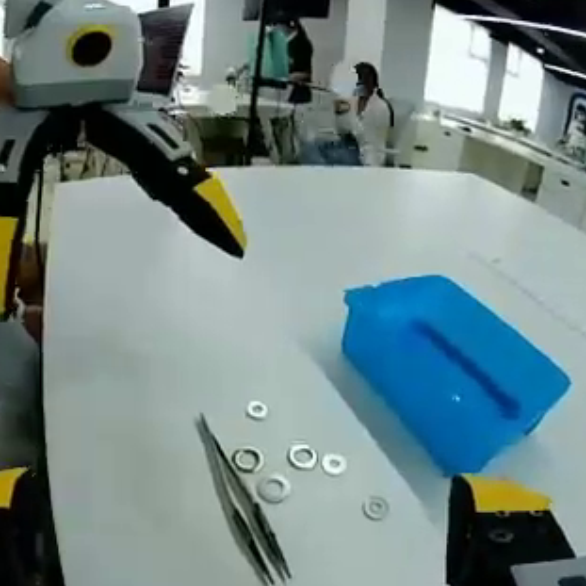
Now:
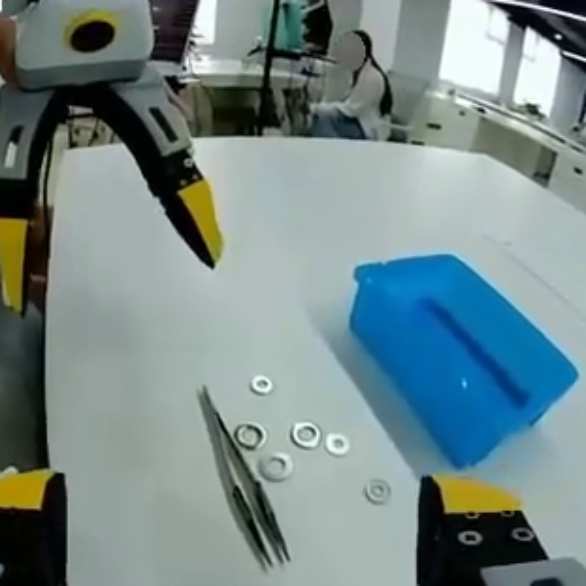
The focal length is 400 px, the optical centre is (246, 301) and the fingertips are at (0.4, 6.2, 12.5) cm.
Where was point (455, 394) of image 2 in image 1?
[448, 409]
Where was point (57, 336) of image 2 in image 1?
[54, 366]
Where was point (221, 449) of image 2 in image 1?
[219, 473]
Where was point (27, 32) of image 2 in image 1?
[25, 52]
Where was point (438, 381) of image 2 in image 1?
[431, 398]
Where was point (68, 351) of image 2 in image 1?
[66, 379]
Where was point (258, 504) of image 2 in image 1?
[257, 525]
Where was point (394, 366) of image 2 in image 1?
[386, 386]
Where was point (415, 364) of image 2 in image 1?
[407, 383]
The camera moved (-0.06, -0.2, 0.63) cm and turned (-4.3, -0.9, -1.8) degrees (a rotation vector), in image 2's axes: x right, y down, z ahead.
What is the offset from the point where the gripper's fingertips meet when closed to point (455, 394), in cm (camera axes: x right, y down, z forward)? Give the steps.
Match in image 1: (448, 409)
Lens distortion: too large to triangulate
Estimated depth ≈ 21.6 cm
Right of the camera ≈ 12.8 cm
Down from the camera ≈ 5.7 cm
From the fingertips = (right, down, depth) - fingertips = (12.8, 5.7, 21.6) - (0.4, 6.2, 12.5) = (12.4, -0.5, 9.1) cm
Is that point where the fingertips would close? no
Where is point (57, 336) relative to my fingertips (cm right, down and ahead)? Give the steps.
Match in image 1: (54, 366)
Lens distortion: too large to triangulate
Estimated depth ≈ 28.0 cm
Right of the camera ≈ -14.4 cm
Down from the camera ≈ 2.6 cm
From the fingertips = (right, down, depth) - fingertips = (-14.4, 2.6, 28.0) - (0.4, 6.2, 12.5) = (-14.8, -3.6, 15.5) cm
Is that point where the fingertips would close? no
